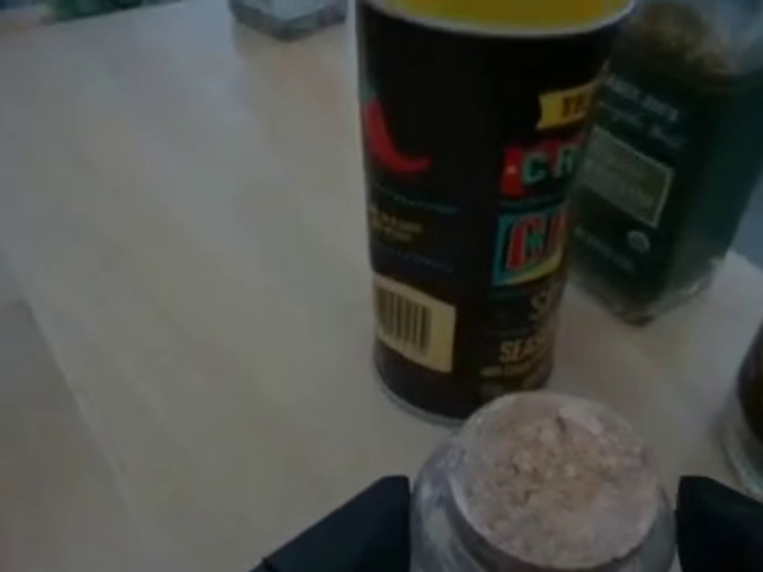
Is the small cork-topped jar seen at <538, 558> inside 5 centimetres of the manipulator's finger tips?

yes

